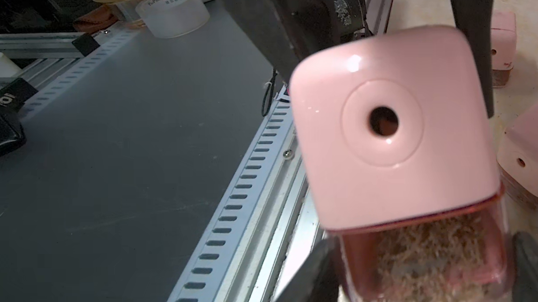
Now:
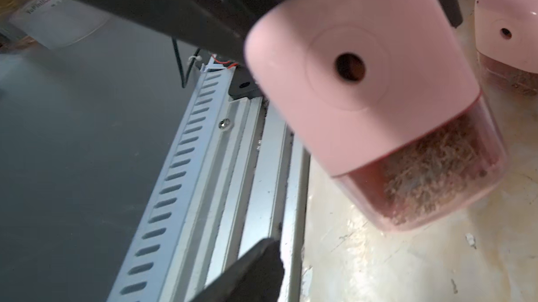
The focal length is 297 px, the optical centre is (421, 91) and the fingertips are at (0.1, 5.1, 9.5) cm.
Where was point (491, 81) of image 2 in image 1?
[503, 186]
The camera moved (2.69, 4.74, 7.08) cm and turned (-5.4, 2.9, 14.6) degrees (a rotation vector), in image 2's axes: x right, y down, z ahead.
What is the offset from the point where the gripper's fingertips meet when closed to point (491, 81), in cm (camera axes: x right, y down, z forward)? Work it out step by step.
Match in image 1: (503, 186)
Lens distortion: small, but non-square pixels can throw off triangulation
Estimated depth ≈ 23.9 cm
Right of the camera = (x - centre x) × depth / focal length = (491 - 421) × 23.9 / 297 = 5.6 cm
Down from the camera = (y - centre y) × depth / focal length = (81 - 91) × 23.9 / 297 = -0.8 cm
From the fingertips = (right, down, depth) - fingertips = (5.6, -0.8, 23.9) - (0.1, 5.1, 9.5) = (5.5, -5.9, 14.4) cm
Is that point where the fingertips would close? no
